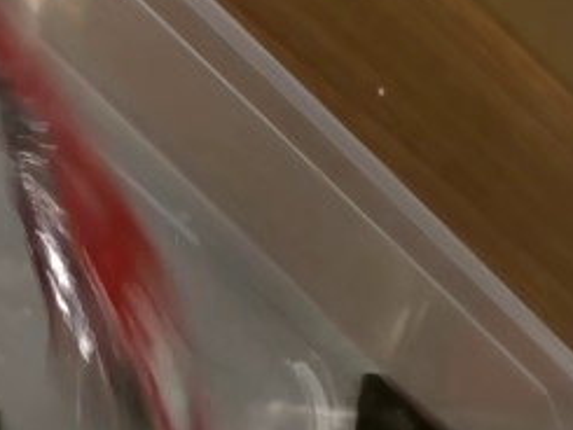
What's the depth of the spot at (270, 171) in this frame? [centimeters] Just the number. Answer: 23.1
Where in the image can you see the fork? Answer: not in frame
the depth at the spot at (12, 286)? [centimeters] Just the number. Answer: 25.1
Find the red wrapper. Give the pixel, then the depth in centimeters. Answer: (92, 248), 26.4 cm
